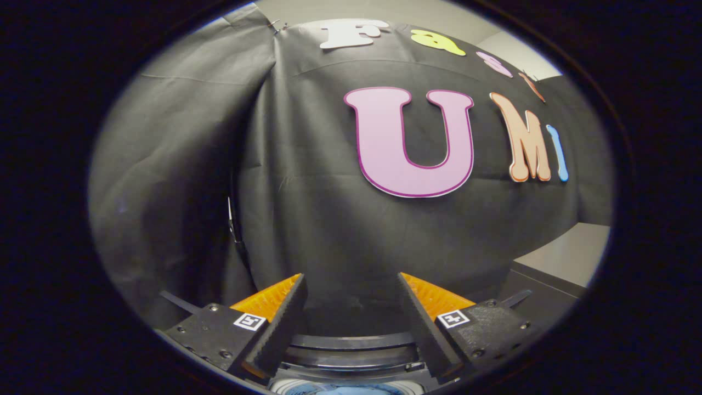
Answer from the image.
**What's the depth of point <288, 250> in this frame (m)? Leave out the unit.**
0.317

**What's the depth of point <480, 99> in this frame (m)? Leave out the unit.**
0.266

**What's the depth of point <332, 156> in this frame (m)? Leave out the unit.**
0.306

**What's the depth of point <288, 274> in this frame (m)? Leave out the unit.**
0.317

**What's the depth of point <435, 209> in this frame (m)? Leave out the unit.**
0.295

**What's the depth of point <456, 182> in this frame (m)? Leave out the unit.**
0.286

